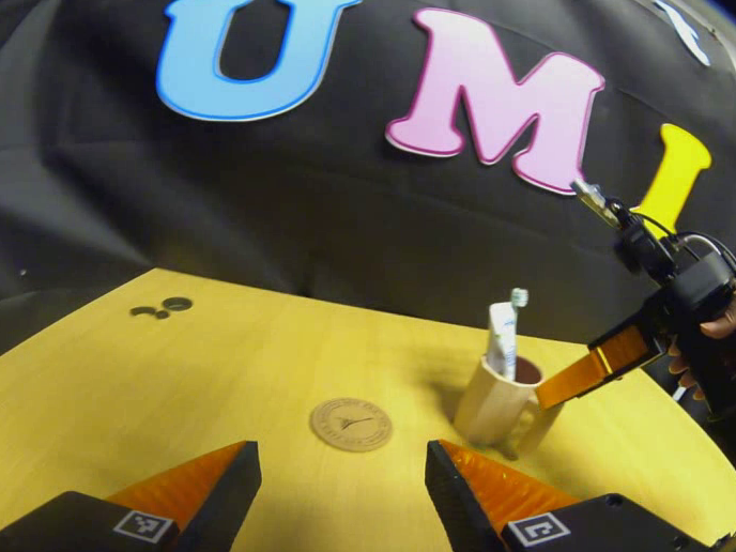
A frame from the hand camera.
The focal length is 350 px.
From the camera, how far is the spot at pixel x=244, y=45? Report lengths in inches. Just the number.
15.6
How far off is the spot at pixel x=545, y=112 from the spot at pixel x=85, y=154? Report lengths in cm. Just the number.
81.1
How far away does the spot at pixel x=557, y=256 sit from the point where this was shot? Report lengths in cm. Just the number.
57.7
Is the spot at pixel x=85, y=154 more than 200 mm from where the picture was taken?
Yes
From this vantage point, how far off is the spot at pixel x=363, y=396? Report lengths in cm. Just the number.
38.7
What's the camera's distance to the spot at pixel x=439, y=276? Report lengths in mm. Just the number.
610
